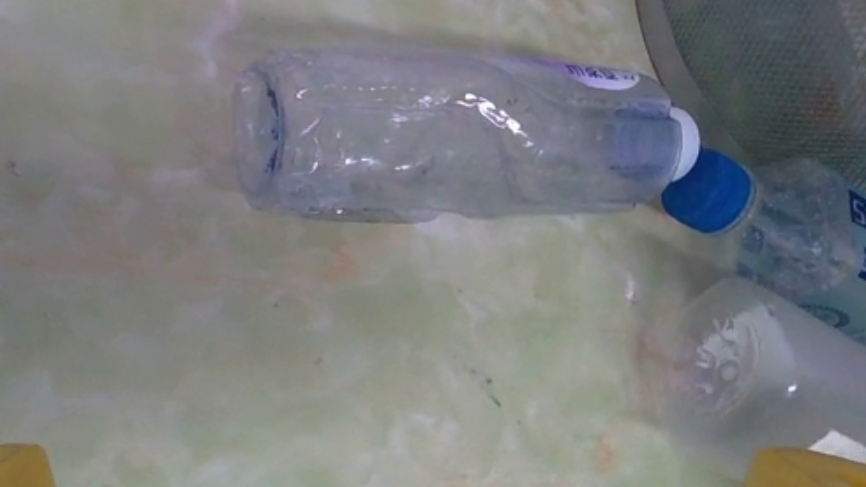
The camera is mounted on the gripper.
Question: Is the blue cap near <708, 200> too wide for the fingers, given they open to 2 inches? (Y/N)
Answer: N

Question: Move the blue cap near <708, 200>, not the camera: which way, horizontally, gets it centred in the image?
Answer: left

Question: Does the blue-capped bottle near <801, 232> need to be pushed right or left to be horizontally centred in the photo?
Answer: left

